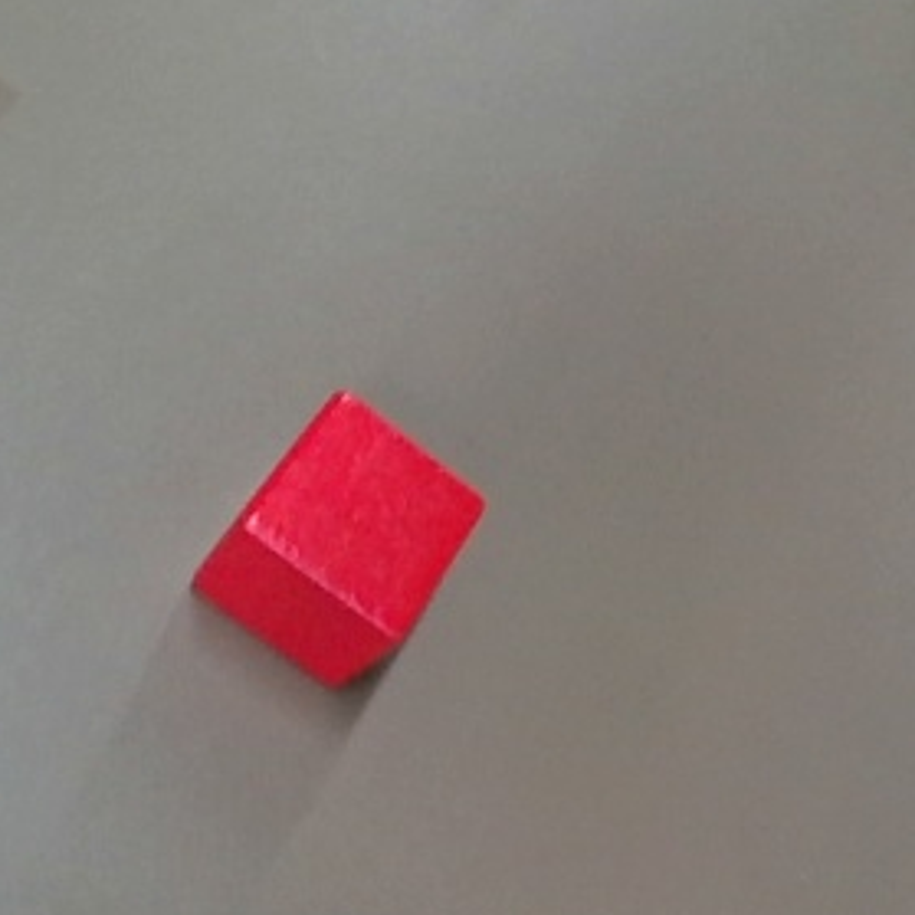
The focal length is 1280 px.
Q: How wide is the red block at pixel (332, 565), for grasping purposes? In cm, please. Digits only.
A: 5.0
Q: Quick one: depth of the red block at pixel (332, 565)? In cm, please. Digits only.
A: 31.2
